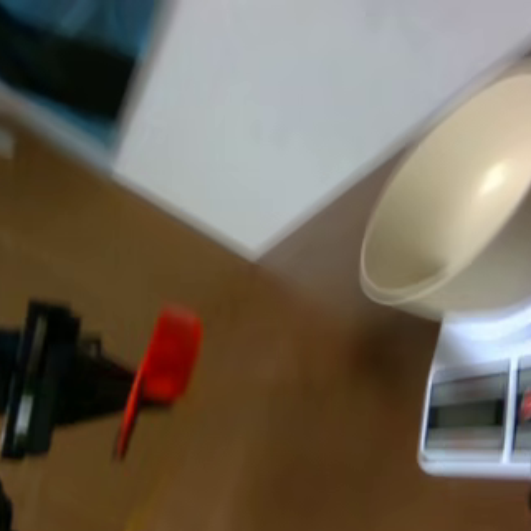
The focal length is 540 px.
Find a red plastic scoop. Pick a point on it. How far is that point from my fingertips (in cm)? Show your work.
Where the fingertips would meet: pixel (253, 492), depth ~ 9.5 cm
Red plastic scoop: pixel (162, 377), depth ~ 34.9 cm
Forward = object depth - fingertip depth = 34.9 - 9.5 = 25.4 cm
Right of the fingertips ~ -5.9 cm
Down from the fingertips ~ 1.9 cm
Straight-line distance = sqrt(forward**2 + right**2 + down**2) = sqrt(25.4**2 + (-5.9)**2 + 1.9**2) = 26.1 cm
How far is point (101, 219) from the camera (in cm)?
106.7
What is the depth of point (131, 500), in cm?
95.4
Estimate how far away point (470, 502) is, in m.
0.33
